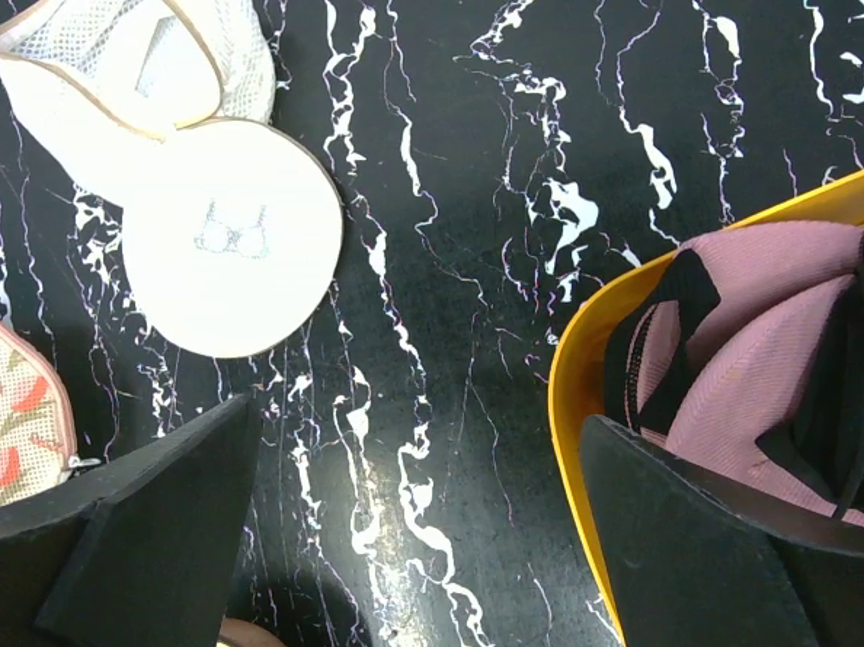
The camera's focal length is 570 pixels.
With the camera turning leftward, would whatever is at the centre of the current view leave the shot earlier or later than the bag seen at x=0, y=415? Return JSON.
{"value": "earlier"}

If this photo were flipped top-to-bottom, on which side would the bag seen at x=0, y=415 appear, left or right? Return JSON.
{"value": "left"}

